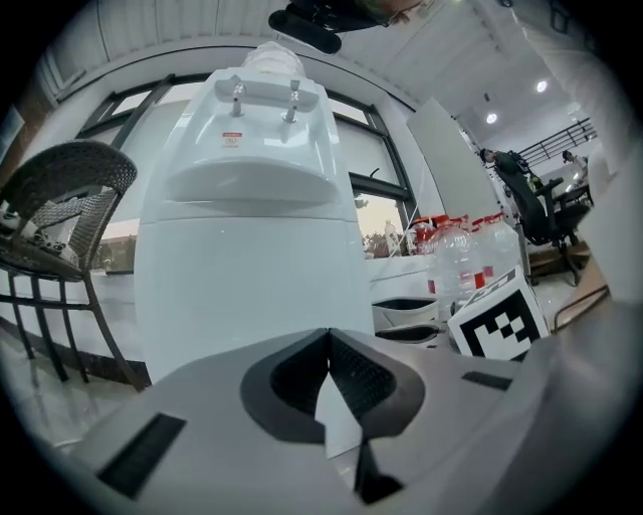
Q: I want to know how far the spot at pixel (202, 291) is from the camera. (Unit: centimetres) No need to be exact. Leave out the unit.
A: 13
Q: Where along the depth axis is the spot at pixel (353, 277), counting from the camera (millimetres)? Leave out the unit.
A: 209
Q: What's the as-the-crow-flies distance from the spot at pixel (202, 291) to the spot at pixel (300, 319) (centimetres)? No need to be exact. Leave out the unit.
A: 11
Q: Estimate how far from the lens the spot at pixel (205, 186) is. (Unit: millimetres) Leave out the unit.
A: 132
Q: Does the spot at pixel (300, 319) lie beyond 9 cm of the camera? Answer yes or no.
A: Yes.
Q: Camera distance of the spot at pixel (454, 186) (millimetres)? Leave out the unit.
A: 960
